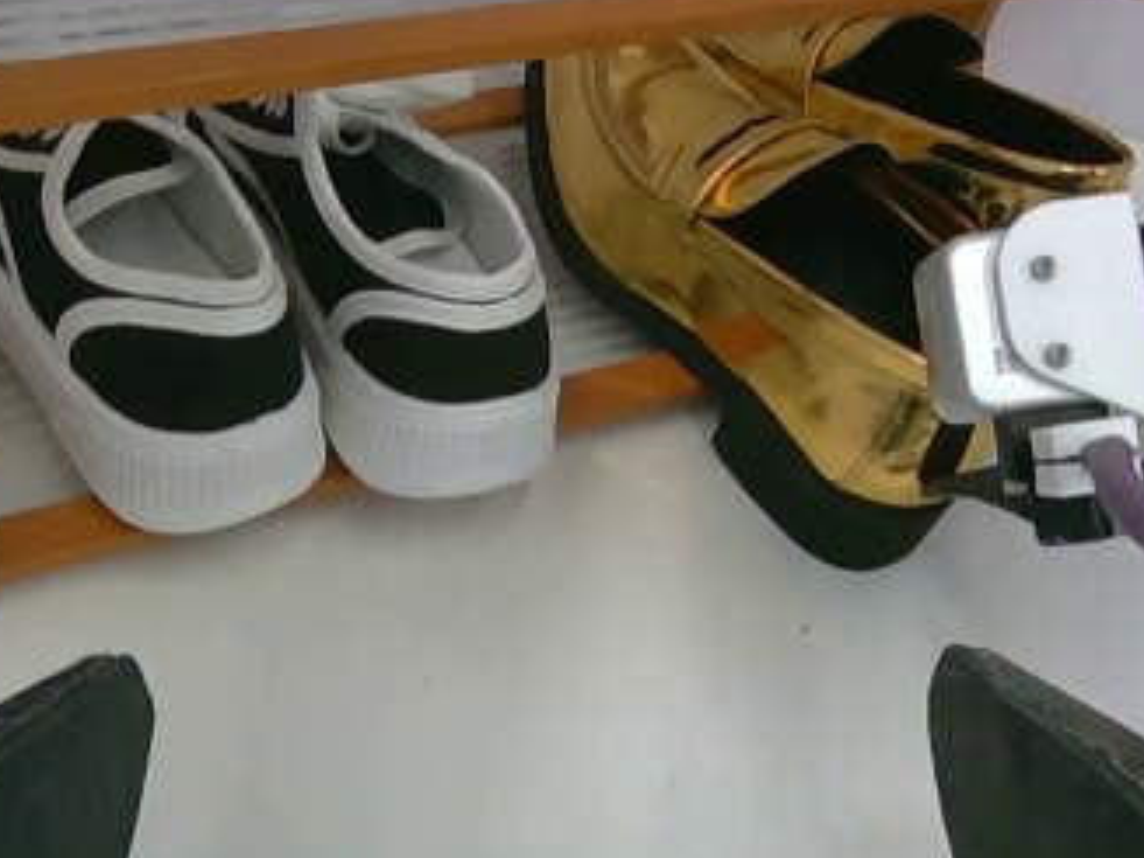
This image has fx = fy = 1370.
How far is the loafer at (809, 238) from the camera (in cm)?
52.3
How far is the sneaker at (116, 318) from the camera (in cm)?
44.0
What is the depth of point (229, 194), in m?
0.416
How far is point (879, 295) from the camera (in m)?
0.487
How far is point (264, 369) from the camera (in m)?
0.406
